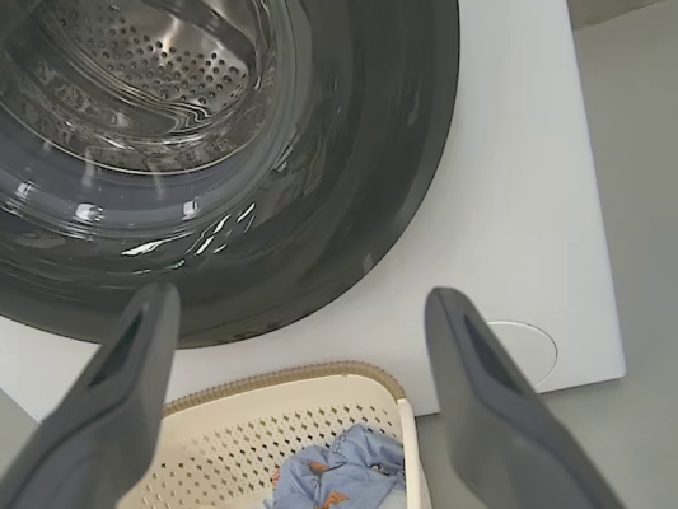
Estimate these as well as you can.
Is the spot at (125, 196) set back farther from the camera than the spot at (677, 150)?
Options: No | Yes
No
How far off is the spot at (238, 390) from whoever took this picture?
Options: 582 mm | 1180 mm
582 mm
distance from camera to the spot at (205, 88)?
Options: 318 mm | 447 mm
447 mm
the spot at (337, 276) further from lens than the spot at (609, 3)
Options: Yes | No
No
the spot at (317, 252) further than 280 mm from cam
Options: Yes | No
Yes
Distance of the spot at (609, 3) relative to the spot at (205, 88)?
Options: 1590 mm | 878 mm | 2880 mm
878 mm
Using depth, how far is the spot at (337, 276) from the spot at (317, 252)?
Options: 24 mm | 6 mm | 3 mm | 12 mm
24 mm
